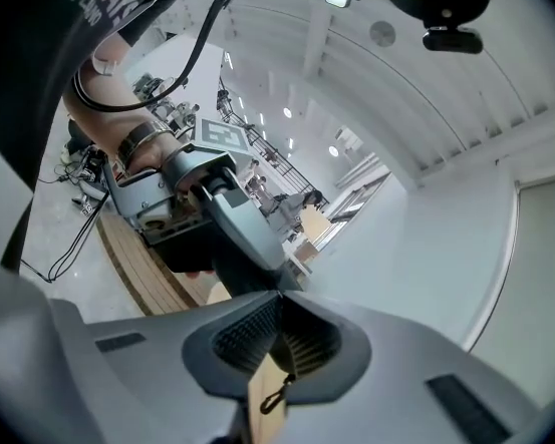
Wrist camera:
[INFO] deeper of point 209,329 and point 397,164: point 397,164
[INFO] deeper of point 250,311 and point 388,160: point 388,160
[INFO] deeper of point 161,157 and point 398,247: point 398,247
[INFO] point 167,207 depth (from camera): 12 centimetres
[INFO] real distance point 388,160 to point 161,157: 222 centimetres
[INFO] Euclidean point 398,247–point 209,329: 149 centimetres
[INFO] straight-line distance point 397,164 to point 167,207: 220 centimetres
